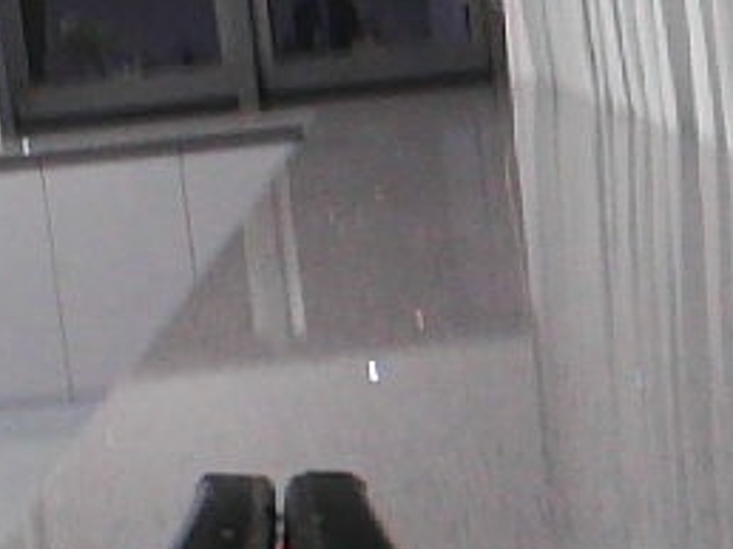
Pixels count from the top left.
Estimate the distance from the camera to the spot at x=723, y=442.
Answer: 0.719m.
Between the spot at x=231, y=348 and the spot at x=578, y=547, what's closest to the camera?
Answer: The spot at x=578, y=547.
What's the z-distance of the spot at x=208, y=359 from the camera?
Answer: 1.014m.
From where the camera stands, is the spot at x=200, y=362 or the spot at x=634, y=504 closer?
Answer: The spot at x=634, y=504.
How far into the scene is the spot at x=55, y=516, counting from the camera?
Answer: 0.714m.
The spot at x=578, y=547 from the spot at x=200, y=362, distance?
Answer: 0.461m.
